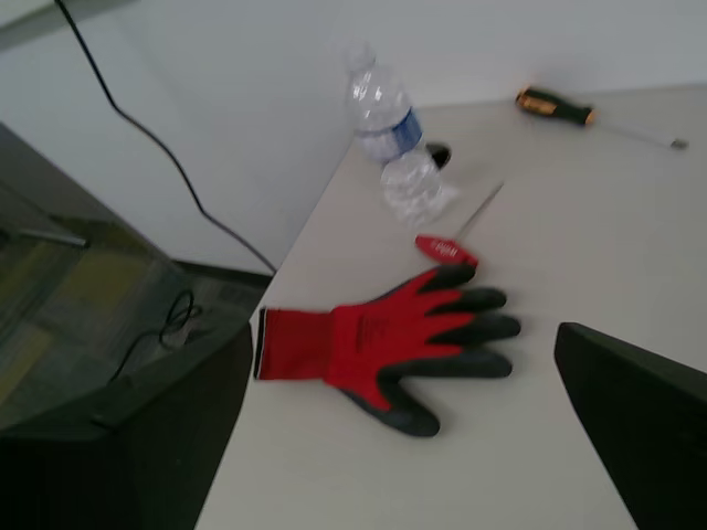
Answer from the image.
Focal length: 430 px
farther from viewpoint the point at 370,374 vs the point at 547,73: point at 547,73
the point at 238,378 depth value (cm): 10
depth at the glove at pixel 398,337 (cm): 40
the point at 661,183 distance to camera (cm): 41
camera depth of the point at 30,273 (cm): 252
